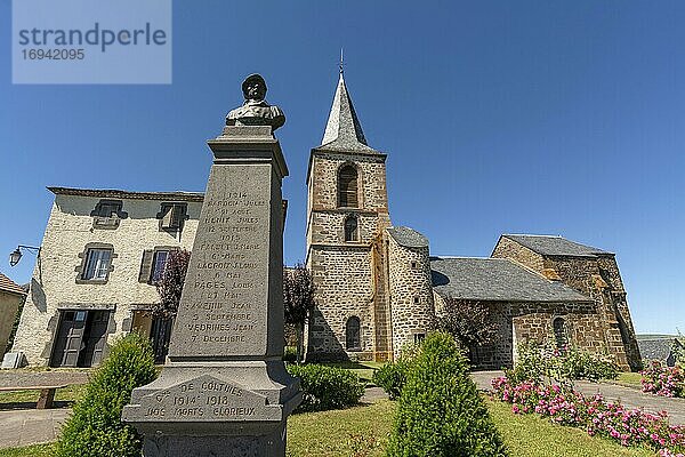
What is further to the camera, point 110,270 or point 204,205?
point 110,270

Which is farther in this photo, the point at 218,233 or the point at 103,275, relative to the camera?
the point at 103,275

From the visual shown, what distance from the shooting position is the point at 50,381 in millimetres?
12359

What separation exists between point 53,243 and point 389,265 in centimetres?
1738

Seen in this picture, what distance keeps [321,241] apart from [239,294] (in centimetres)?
1827

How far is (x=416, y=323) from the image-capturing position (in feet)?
59.5

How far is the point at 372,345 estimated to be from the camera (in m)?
19.9

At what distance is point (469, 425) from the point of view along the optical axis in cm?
378

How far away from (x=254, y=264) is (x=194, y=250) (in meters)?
0.62

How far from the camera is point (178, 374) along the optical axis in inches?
113

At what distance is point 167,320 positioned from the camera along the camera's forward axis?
16.8 metres

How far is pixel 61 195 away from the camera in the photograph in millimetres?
17688

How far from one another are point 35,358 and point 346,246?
52.4ft

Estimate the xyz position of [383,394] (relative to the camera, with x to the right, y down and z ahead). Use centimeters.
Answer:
(127, 520, 1073)

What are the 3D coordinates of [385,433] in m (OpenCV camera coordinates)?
(0.80, 3.82, 6.39)

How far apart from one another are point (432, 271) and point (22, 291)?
22.0 meters

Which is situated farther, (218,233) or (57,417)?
(57,417)

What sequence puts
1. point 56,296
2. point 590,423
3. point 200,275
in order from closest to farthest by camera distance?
point 200,275
point 590,423
point 56,296

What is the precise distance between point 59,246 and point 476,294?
2194 centimetres

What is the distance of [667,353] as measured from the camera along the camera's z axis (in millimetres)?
24031

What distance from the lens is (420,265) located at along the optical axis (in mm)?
19031

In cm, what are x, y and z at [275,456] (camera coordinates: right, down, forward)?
(-54, 184, 277)

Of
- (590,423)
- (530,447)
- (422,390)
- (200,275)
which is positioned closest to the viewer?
(200,275)
